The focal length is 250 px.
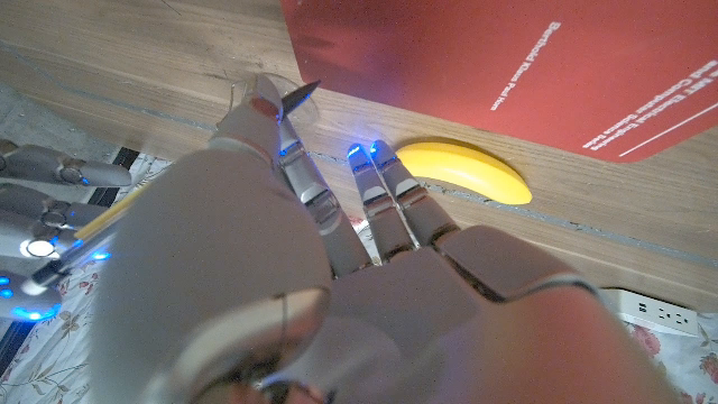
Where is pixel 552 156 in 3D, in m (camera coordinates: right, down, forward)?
(0.184, -0.044, 0.233)

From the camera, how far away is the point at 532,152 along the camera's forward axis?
0.776 feet

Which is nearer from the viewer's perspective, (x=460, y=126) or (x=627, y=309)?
(x=460, y=126)

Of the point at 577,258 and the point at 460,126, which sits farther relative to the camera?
the point at 577,258

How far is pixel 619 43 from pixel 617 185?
0.650 feet

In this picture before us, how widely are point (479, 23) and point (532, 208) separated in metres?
0.281

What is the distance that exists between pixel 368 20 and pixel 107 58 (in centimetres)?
37.5

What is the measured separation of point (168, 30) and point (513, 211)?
44.2cm

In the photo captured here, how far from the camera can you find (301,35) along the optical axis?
0.154 m

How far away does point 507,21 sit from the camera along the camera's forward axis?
0.116m

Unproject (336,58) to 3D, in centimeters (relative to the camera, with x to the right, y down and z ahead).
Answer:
(-1.1, -8.9, 16.3)

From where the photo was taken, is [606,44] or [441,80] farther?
[441,80]

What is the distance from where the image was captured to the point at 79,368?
1.839 ft

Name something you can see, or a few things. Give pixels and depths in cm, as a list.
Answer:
- yellow toy banana [466, 172]: 25.3 cm

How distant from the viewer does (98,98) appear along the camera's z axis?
1.432 feet

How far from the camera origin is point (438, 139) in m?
0.260

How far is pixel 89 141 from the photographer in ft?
2.212

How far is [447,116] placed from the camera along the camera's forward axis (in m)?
0.178
